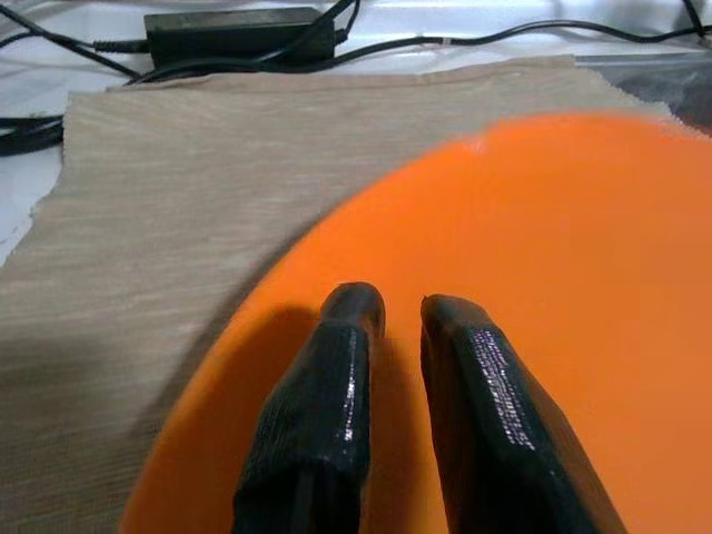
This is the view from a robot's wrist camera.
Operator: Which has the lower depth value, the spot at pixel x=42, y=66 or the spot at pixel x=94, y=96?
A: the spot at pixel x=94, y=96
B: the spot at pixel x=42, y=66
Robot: A: the spot at pixel x=94, y=96
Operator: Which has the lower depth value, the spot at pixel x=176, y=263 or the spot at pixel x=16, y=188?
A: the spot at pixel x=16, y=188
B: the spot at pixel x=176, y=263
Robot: B: the spot at pixel x=176, y=263
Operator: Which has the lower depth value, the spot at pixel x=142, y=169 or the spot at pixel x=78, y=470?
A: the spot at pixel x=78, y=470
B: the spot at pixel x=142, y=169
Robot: A: the spot at pixel x=78, y=470
